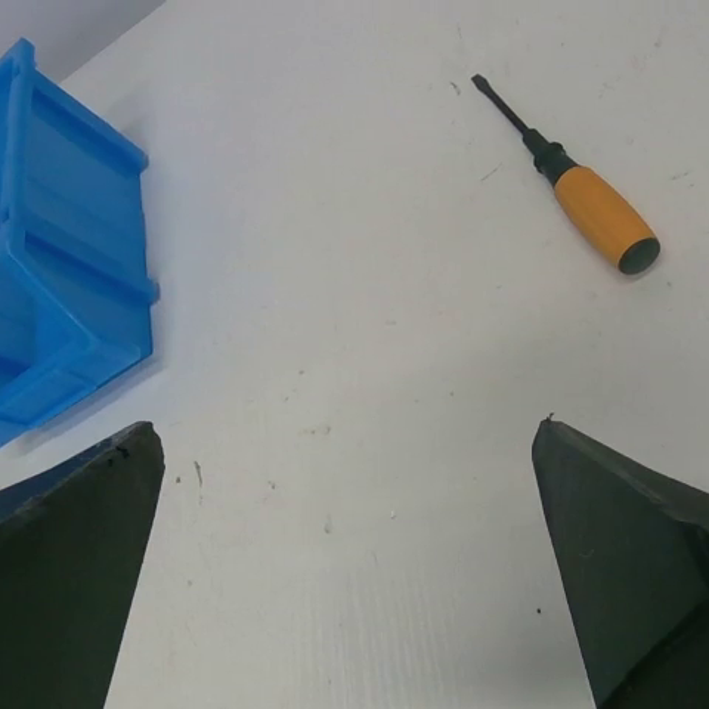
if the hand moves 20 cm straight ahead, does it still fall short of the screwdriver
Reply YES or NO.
NO
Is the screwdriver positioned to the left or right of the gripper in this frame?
right
